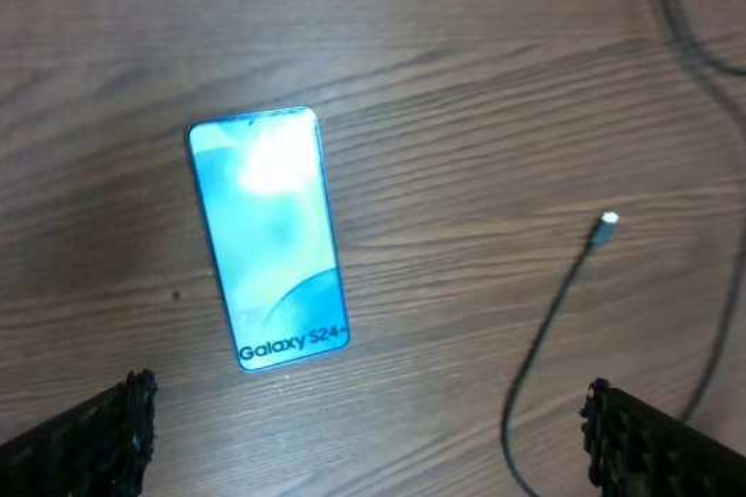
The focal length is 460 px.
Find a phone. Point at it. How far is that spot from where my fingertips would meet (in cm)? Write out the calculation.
Where the fingertips would meet: at (370, 406), depth ≈ 9.5 cm
Phone: at (255, 152), depth ≈ 27.0 cm
Ahead = object depth - fingertip depth = 27.0 - 9.5 = 17.5 cm
Right of the fingertips ≈ -6.9 cm
Down from the fingertips ≈ -8.9 cm
Straight-line distance = √(ahead² + right² + down²) = √(17.5² + (-6.9)² + (-8.9)²) = 20.8 cm
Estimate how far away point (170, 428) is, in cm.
29.2
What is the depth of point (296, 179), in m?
0.280
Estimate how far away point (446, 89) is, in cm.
30.6
